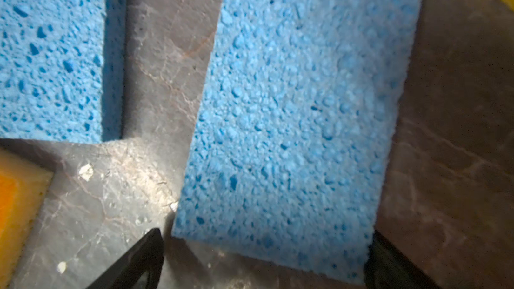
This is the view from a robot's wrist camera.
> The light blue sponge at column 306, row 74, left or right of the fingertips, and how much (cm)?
2.0 centimetres right
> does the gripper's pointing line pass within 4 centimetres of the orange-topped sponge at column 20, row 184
No
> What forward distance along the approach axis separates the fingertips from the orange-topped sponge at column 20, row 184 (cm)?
0.7 centimetres
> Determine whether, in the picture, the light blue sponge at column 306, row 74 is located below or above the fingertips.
Above
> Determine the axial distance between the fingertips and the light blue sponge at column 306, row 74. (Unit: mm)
20 millimetres
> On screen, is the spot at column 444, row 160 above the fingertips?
Yes
